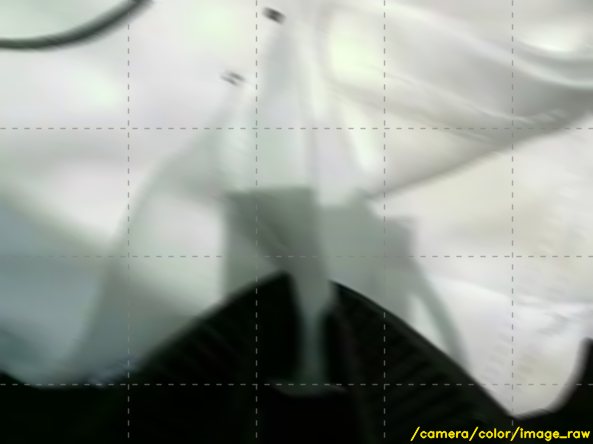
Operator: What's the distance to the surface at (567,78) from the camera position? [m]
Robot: 0.129 m.
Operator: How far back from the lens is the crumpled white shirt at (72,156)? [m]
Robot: 0.139 m.
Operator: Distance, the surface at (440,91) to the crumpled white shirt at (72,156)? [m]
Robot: 0.077 m.
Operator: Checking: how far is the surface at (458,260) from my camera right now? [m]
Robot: 0.147 m.
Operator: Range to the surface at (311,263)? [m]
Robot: 0.132 m.
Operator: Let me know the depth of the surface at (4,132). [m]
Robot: 0.137 m.
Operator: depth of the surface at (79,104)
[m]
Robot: 0.136 m.
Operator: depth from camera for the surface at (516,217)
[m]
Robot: 0.146 m.
